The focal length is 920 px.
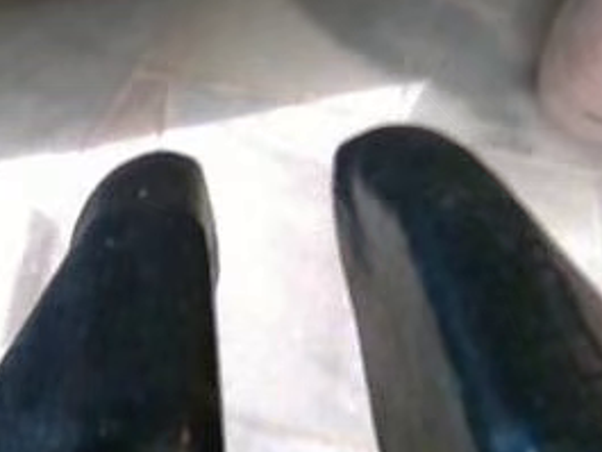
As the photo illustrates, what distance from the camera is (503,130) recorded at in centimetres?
73.4

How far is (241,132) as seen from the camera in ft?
2.284

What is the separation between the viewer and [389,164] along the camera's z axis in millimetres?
86

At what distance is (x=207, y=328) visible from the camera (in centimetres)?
7.0

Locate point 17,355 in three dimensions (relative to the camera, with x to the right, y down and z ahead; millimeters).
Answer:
(-21, 9, 65)

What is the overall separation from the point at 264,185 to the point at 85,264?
629 millimetres

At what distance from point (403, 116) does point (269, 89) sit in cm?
10.5

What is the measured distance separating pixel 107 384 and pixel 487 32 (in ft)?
2.344

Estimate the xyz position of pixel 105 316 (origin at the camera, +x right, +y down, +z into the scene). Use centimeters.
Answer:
(-1.4, 0.6, 6.5)

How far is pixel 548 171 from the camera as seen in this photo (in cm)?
73.7

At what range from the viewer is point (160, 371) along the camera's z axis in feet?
0.205

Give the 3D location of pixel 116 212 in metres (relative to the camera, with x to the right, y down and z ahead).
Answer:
(-0.016, -0.001, 0.076)

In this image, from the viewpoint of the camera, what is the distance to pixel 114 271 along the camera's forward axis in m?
0.068

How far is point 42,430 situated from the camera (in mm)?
59

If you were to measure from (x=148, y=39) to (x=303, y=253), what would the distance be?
7.89 inches

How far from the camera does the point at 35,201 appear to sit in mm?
664
